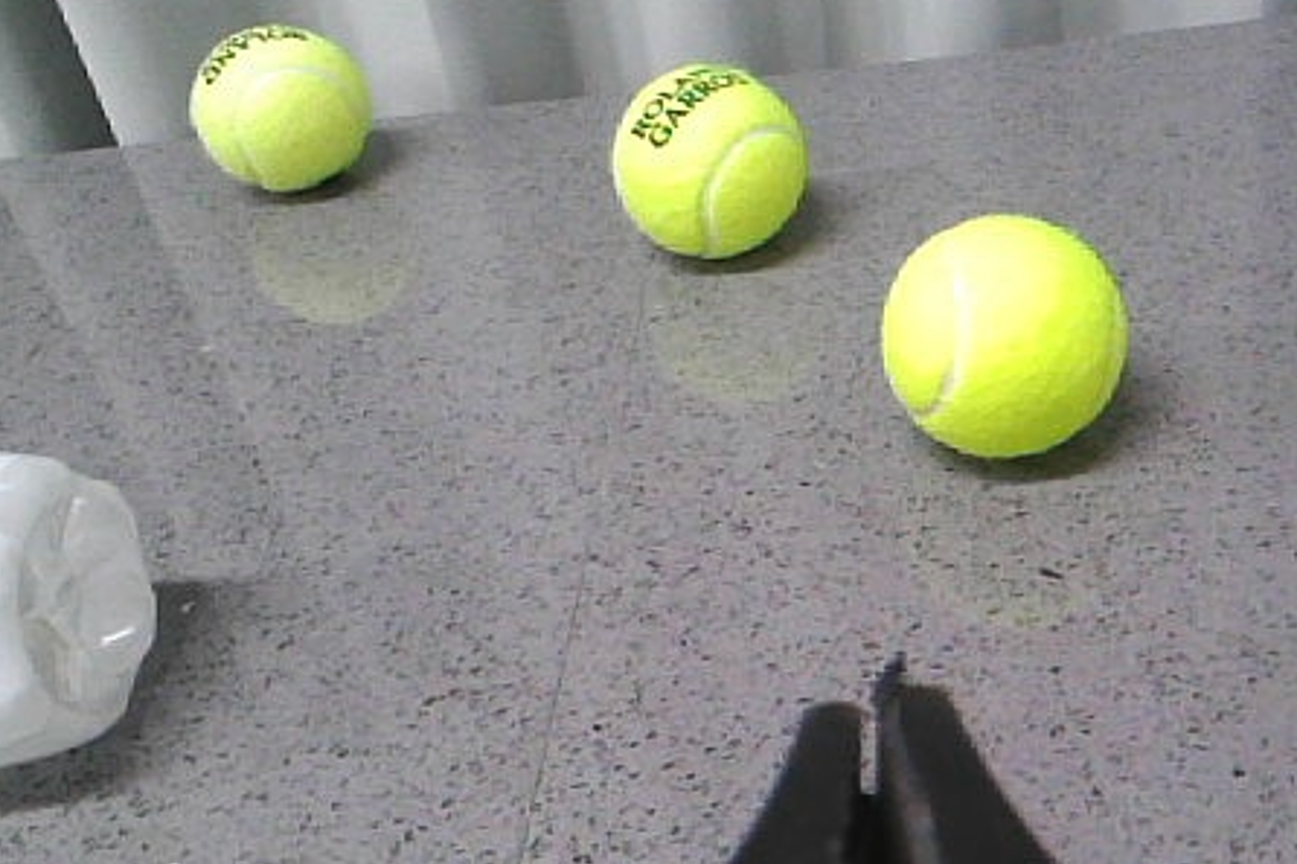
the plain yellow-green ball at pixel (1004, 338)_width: 6.6 centimetres
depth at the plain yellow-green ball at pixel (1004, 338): 36.7 centimetres
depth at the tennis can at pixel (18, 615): 32.0 centimetres
